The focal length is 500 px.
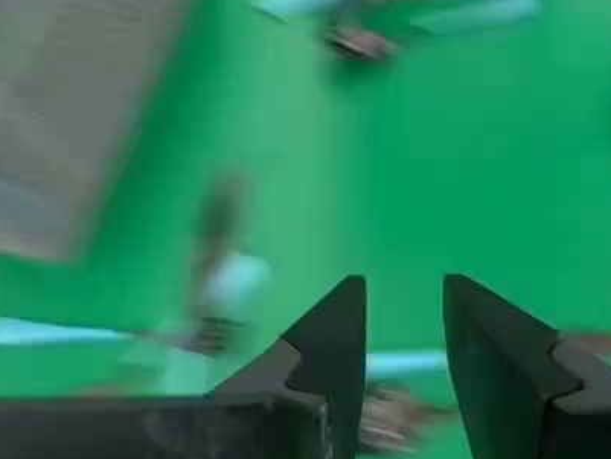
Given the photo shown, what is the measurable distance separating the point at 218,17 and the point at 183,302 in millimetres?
249

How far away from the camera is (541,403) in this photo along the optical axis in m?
0.060

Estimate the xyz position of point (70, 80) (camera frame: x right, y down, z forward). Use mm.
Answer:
(-146, -94, 326)

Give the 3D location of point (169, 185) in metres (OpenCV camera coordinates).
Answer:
(-0.098, -0.032, 0.374)

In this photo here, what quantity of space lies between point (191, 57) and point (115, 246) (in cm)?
16.9

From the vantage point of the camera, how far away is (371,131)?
385mm

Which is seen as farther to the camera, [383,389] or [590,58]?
[590,58]

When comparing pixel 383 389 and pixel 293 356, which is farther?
pixel 383 389

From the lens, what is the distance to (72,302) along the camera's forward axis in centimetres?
34.4

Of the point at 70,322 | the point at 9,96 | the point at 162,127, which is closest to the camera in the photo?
the point at 9,96

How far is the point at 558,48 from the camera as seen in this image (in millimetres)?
409

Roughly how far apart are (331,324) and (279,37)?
0.386 metres

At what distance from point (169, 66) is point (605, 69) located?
372 millimetres

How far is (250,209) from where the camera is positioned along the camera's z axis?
0.364 meters

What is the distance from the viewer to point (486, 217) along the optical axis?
1.160ft

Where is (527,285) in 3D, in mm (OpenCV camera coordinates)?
(157, 40, 333)

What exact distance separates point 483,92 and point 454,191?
0.098 meters

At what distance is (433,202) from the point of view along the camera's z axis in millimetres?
360

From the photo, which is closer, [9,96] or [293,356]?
[293,356]

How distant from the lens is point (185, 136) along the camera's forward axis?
0.390 metres

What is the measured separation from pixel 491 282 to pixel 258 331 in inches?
6.42

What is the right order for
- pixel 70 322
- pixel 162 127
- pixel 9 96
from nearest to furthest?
pixel 9 96, pixel 70 322, pixel 162 127

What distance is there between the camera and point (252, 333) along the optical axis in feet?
1.085
